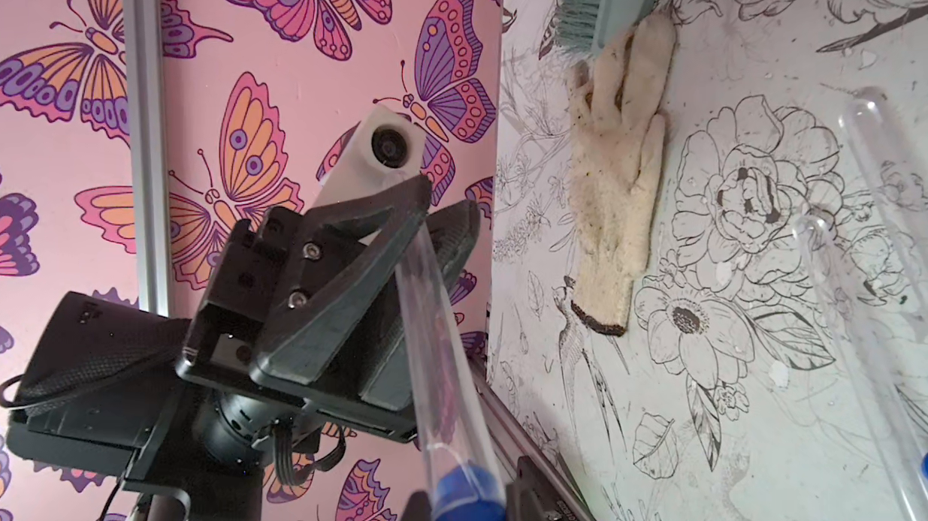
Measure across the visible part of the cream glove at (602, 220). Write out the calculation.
Actual size ≈ 20.5 cm
Opposite edges: (591, 328), (624, 32)
Apparent size = √((624 − 591)² + (328 − 32)²) = 298 px
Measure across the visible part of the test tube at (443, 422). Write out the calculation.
Actual size ≈ 1.4 cm
Opposite edges: (418, 426), (483, 418)
Apparent size = √((483 − 418)² + (426 − 418)²) = 65 px
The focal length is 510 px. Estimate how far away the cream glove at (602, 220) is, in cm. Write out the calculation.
Depth = focal length × actual size / apparent size = 510 × 20.5 / 298 = 35.1 cm
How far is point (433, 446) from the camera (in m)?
0.104
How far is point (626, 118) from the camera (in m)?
0.357
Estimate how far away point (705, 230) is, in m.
0.304
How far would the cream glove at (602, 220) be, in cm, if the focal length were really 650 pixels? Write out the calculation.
Depth = focal length × actual size / apparent size = 650 × 20.5 / 298 = 44.7 cm
